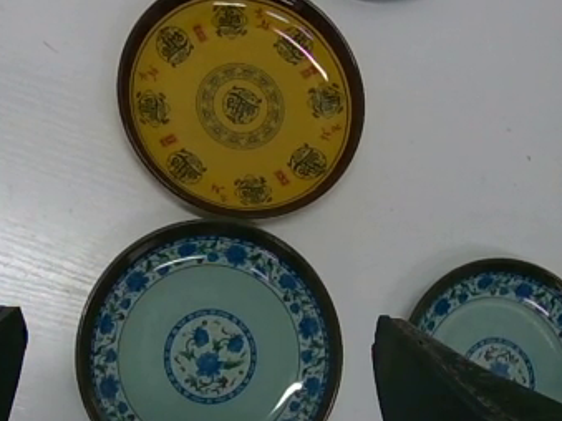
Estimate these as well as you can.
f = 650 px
Sliding the round mustard patterned plate seen at (x=241, y=90) over to the teal plate seen at (x=211, y=340) would move it in the image in this vertical direction: down.
Decreasing the gripper's distance from the round mustard patterned plate seen at (x=241, y=90) requires a lateral move to the right.
